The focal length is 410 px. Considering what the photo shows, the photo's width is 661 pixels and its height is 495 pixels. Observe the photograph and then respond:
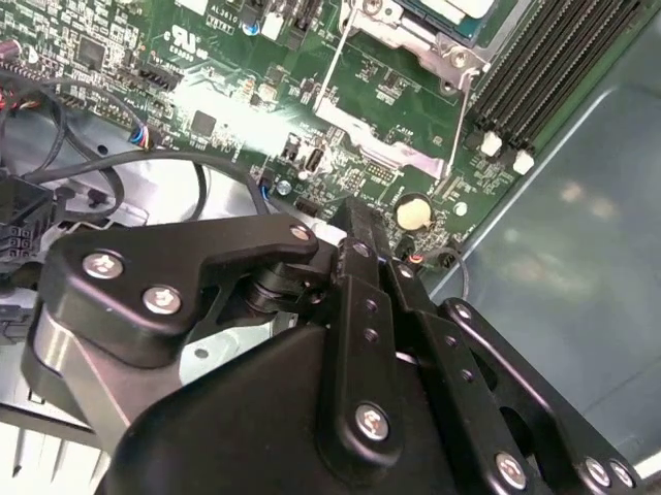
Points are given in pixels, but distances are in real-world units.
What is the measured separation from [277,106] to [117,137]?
96mm

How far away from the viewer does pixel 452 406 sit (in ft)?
0.248

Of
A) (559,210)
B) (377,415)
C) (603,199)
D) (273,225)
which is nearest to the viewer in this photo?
(377,415)

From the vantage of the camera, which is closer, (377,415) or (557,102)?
(377,415)

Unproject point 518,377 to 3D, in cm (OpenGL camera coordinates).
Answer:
(4.7, -3.3, -10.0)

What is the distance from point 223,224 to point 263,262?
1.4cm

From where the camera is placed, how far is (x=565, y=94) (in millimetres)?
199

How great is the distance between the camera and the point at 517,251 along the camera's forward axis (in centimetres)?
20.7

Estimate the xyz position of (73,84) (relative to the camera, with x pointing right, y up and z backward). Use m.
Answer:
(-0.126, 0.080, -0.200)

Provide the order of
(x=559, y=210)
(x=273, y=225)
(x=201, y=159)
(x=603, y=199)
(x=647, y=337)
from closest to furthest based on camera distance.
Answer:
(x=273, y=225) → (x=647, y=337) → (x=603, y=199) → (x=559, y=210) → (x=201, y=159)

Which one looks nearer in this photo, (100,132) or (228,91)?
(228,91)

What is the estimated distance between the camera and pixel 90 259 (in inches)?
2.69

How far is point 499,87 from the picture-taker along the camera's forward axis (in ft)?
0.649

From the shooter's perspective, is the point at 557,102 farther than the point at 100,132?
No

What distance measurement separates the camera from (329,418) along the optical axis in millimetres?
62

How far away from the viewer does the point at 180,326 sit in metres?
0.067

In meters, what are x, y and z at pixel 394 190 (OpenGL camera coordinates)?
(0.037, 0.031, -0.231)

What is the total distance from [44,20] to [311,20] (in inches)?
4.82

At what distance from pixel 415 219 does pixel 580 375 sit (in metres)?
0.116

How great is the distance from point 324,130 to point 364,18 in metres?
0.055

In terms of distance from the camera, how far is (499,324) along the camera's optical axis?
19.7cm

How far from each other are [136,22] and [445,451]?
21.1 cm

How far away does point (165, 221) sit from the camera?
0.260m
